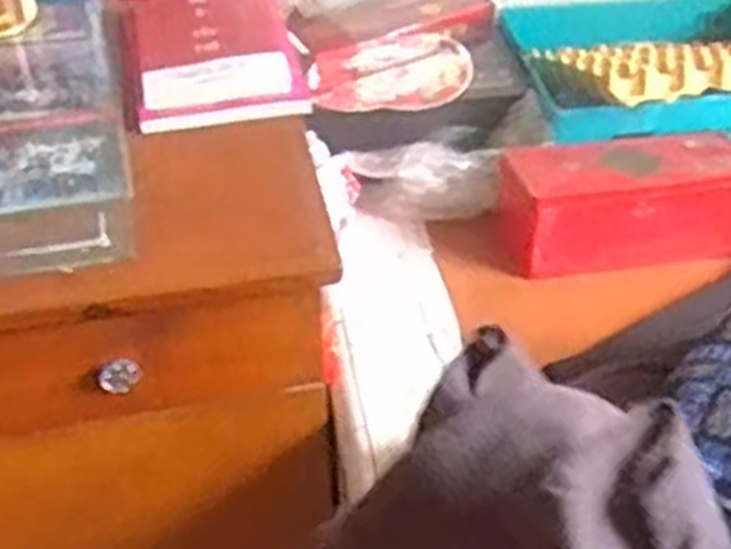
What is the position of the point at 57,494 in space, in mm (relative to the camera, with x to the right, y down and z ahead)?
(-299, 214, 1060)

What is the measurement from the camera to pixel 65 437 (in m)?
1.013

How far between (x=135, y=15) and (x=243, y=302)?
0.427 meters

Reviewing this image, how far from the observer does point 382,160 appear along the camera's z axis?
123.8 cm

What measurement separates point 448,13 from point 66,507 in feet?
2.375

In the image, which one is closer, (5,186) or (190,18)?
(5,186)

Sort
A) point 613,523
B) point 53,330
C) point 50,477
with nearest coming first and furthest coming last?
point 613,523, point 53,330, point 50,477

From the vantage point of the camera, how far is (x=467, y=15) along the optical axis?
4.383 feet

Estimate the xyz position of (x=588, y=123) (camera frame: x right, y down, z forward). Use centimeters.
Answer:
(25.4, -17.2, 121.5)

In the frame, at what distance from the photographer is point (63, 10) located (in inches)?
48.68

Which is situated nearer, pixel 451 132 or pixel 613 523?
pixel 613 523

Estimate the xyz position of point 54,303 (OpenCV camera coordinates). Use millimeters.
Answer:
(-254, 24, 893)

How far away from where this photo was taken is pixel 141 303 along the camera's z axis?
2.935 ft

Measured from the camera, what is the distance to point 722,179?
1.173 metres

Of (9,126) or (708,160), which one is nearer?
(9,126)

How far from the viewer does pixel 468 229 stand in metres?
1.223

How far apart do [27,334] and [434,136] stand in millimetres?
545

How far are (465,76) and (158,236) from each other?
544 mm

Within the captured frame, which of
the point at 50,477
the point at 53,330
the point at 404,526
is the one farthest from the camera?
the point at 50,477

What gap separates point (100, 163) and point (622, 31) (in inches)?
29.82

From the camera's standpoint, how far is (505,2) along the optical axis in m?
1.421

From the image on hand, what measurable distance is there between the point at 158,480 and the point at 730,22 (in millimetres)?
968

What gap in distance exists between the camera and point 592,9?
1448 mm
